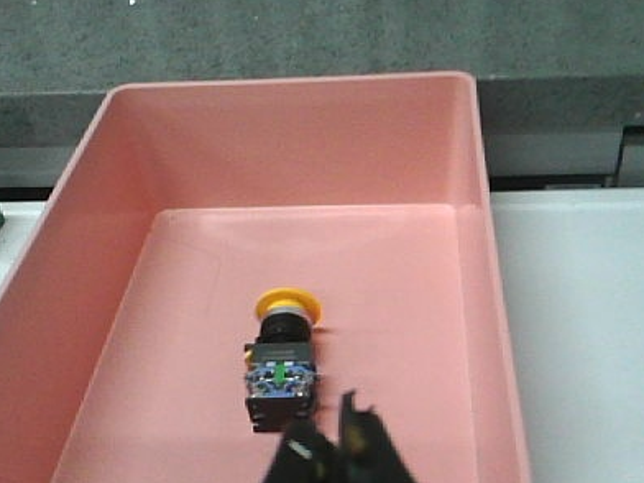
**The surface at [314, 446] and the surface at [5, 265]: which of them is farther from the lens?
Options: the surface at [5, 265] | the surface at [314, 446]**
the surface at [5, 265]

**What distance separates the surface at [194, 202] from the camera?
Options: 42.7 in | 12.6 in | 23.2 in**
23.2 in

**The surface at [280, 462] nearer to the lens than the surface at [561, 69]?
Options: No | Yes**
Yes

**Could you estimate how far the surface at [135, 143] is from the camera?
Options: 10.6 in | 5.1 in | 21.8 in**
21.8 in

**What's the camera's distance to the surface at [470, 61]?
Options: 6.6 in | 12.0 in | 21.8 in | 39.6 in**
21.8 in

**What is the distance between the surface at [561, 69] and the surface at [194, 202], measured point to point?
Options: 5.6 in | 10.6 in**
10.6 in

